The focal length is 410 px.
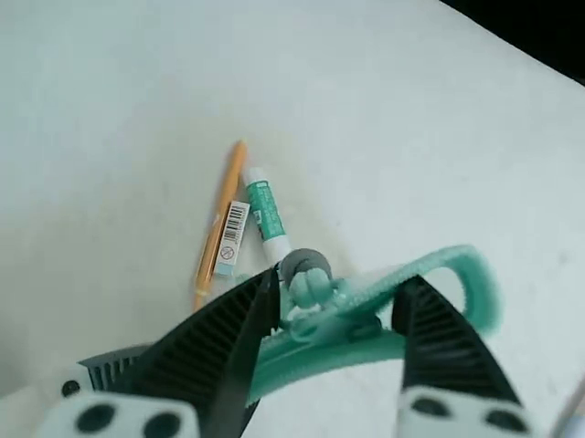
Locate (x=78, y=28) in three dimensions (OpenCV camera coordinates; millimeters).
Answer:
(-186, -164, 371)

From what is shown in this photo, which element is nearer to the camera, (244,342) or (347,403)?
(244,342)

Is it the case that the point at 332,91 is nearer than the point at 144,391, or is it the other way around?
the point at 144,391

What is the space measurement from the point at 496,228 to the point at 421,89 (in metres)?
0.134

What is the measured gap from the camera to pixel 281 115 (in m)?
0.359

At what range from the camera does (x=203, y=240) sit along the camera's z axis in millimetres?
332

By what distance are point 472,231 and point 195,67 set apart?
27.4cm

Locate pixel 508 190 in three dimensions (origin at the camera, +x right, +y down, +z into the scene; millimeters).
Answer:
(184, -18, 347)

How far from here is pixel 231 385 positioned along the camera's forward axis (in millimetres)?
92

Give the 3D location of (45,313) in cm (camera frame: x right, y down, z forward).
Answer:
(-18.5, 7.7, 31.8)

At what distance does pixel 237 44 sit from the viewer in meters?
0.372

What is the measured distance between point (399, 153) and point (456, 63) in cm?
10.1

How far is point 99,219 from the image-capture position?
0.334 meters

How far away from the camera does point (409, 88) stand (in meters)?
0.366

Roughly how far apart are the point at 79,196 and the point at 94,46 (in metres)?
0.137

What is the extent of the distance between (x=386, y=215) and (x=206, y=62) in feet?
0.676

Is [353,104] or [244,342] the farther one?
[353,104]

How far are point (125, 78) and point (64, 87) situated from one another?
52 mm

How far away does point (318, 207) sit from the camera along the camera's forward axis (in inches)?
13.46

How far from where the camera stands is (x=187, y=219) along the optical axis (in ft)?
1.102

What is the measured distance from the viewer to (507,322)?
0.324 m
